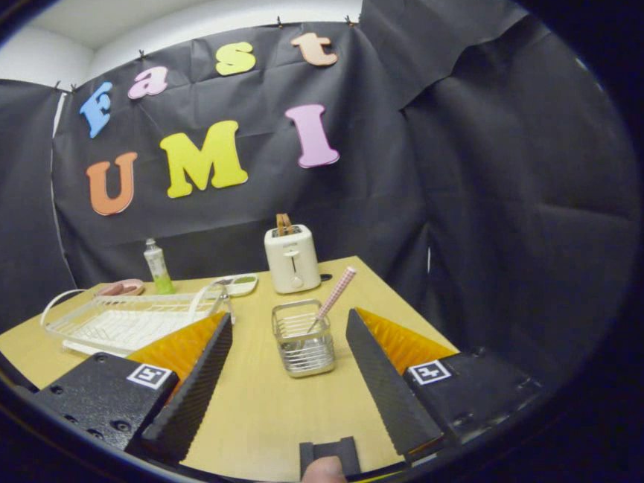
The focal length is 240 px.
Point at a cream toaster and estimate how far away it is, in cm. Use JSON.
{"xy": [291, 258], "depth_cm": 57.6}
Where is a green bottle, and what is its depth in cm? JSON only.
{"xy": [157, 267], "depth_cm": 64.8}
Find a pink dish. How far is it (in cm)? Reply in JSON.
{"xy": [122, 288], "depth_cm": 71.3}
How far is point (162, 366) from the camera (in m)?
0.072
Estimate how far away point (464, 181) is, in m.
0.606
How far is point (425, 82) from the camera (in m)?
0.602
